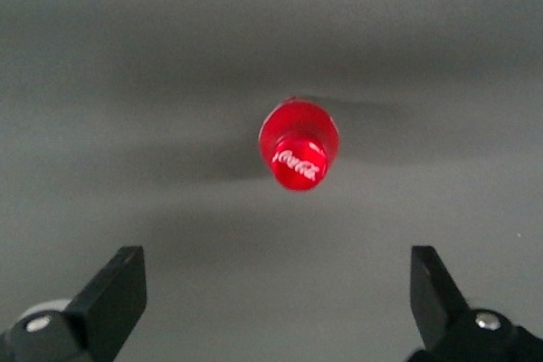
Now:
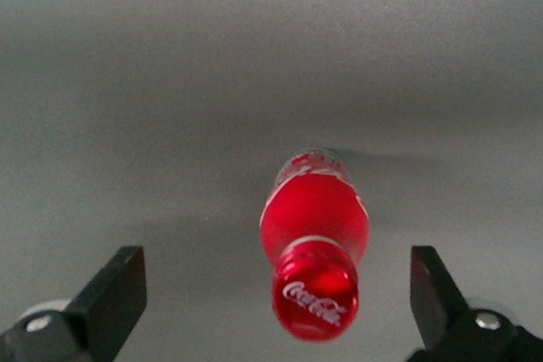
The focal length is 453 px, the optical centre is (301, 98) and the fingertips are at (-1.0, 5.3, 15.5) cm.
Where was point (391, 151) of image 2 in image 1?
[366, 99]
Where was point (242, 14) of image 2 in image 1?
out of view
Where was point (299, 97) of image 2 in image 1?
[288, 54]
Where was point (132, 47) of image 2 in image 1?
[151, 10]
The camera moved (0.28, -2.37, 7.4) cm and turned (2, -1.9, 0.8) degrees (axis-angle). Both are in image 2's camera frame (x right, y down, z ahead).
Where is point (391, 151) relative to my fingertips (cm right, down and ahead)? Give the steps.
In image 1: (366, 99)
Lens distortion: small
With the camera's turn undone = (366, 99) rotated by (-2, 1.9, -0.8) degrees = (382, 114)
Disparity in y = 114 - 151 = -37 px
Pixels from centre = 114 - 98 = 16 px
Depth = (focal length * move down - pixels from centre * move ahead) / disparity = (453 * (-2.37) - 16 * 7.4) / (-37) = (-1073.61 - 118.4) / (-37) = -1192.01 / (-37) = 32.2 cm
Right of the camera = (x - centre x) * depth / focal length = (391 - 301) * 32.2 / 453 = 6.4 cm
Down from the camera = (y - centre y) * depth / focal length = (151 - 98) * 32.2 / 453 = 3.8 cm
Offset = (right, down, depth) - fingertips = (6.4, 3.8, 32.2) - (-1.0, 5.3, 15.5) = (7.4, -1.5, 16.7) cm
Would closing now pinch that exact spot? no
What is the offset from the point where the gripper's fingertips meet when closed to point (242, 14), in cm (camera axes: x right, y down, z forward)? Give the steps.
In image 1: out of view, so can't triangulate
Depth by eye: about 31.8 cm
Right of the camera = (x - centre x) * depth / focal length = (242 - 301) * 31.8 / 453 = -4.1 cm
Down from the camera = (y - centre y) * depth / focal length = (14 - 98) * 31.8 / 453 = -5.9 cm
Offset = (right, down, depth) - fingertips = (-4.1, -5.9, 31.8) - (-1.0, 5.3, 15.5) = (-3.1, -11.2, 16.3) cm
Would closing now pinch that exact spot? no
